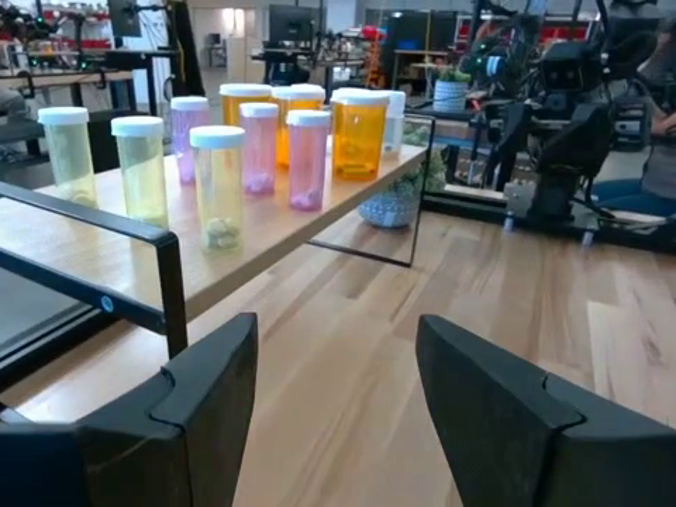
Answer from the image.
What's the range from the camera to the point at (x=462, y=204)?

It's 74.7 centimeters away.

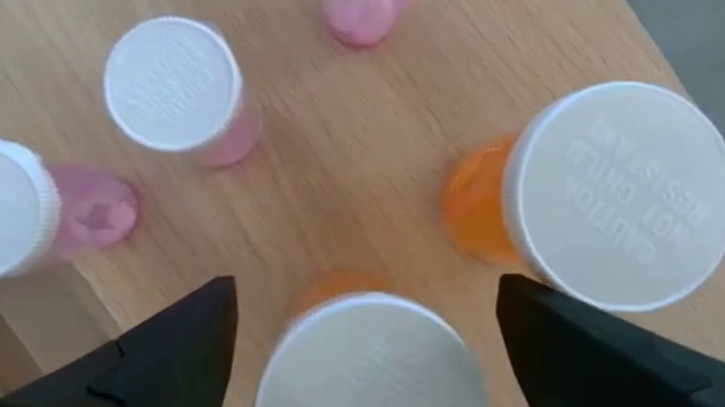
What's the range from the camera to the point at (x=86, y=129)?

It's 14.9 centimeters away.

